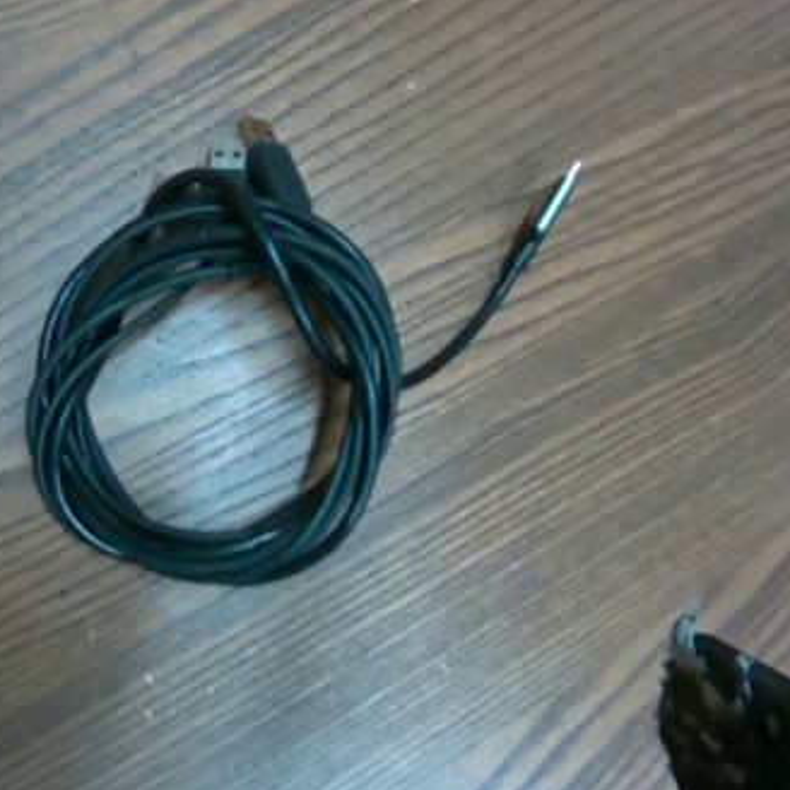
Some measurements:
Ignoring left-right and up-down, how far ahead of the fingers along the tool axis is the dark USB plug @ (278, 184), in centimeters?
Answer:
18.2
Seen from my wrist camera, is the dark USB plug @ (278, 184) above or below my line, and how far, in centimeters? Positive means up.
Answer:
2.1
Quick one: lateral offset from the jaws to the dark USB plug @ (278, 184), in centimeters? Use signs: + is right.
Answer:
-0.5
